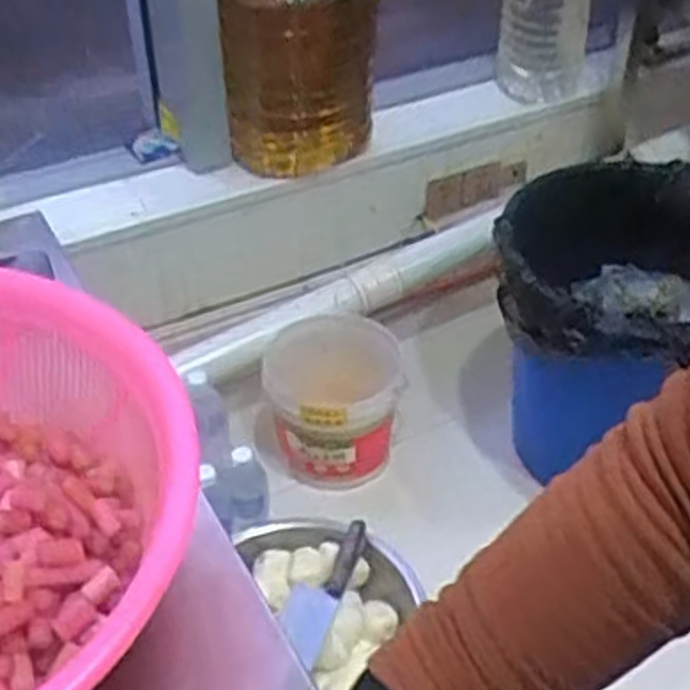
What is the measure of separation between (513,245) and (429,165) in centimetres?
54.1

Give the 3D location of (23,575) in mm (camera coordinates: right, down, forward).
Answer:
(-171, 123, 543)

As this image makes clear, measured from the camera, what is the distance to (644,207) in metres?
1.59

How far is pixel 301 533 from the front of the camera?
5.220 ft

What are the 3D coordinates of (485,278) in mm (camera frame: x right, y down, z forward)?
(297, -140, 2105)

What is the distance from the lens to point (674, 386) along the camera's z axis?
0.38 meters

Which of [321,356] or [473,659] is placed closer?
[473,659]

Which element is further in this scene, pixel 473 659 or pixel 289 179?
pixel 289 179

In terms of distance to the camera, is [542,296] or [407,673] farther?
[542,296]

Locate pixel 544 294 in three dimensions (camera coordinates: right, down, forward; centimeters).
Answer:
(28.0, -7.1, 140.1)

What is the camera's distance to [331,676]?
1427 millimetres

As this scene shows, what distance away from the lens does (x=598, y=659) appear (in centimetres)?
40.6

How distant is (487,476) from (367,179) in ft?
2.03

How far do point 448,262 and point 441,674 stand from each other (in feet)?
5.22

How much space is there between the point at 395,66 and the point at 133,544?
4.877ft

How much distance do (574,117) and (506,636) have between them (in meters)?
1.76

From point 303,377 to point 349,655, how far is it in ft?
1.72

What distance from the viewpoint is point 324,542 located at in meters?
1.57

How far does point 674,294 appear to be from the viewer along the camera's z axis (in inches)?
67.82

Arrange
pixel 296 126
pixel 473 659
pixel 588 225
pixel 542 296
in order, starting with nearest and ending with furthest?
pixel 473 659 → pixel 542 296 → pixel 588 225 → pixel 296 126

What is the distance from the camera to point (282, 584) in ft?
4.89

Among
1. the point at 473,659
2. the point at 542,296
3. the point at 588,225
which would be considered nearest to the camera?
the point at 473,659

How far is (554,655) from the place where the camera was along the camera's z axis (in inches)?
15.96
